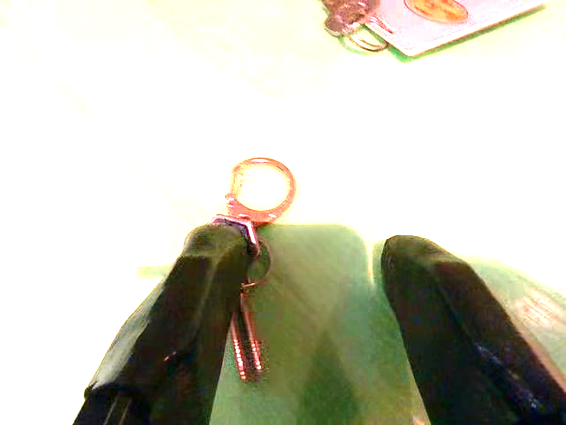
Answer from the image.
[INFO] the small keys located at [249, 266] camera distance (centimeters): 11.0
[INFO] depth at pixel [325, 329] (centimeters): 9.9
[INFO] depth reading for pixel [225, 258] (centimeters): 8.9
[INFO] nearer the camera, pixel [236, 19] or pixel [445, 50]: pixel [445, 50]
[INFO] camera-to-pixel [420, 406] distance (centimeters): 8.7
